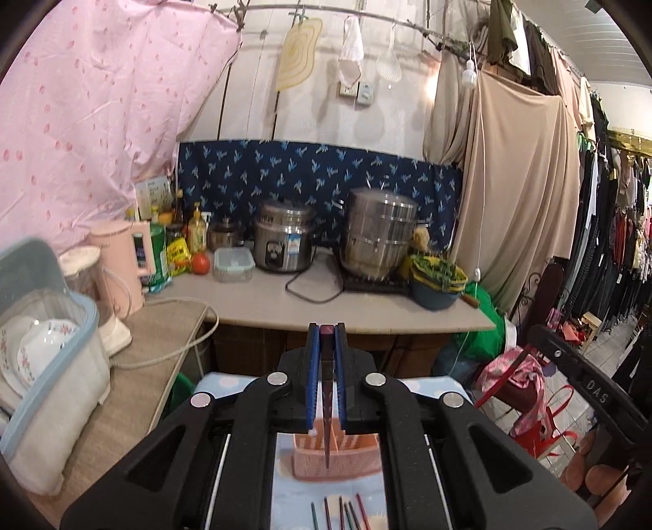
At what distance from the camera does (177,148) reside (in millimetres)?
953

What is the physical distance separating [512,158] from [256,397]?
143.9 cm

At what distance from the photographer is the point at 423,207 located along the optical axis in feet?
3.859

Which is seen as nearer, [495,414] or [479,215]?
[479,215]

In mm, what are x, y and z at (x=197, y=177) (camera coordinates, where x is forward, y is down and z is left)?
(1056, -422, 632)

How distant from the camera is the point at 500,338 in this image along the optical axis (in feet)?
3.198

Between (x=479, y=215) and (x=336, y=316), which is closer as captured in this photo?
(x=336, y=316)

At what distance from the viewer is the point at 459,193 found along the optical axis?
1.137m

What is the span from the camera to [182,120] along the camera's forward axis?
854 millimetres

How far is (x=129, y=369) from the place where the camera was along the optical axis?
0.379 m

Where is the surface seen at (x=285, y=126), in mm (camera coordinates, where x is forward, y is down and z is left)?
(1090, -680, 206)

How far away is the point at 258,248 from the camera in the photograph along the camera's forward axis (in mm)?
942

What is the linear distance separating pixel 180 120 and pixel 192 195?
0.385m

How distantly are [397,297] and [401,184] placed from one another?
575mm

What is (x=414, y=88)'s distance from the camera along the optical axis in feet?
3.481

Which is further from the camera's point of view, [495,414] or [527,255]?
[495,414]

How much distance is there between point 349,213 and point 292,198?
0.363 meters
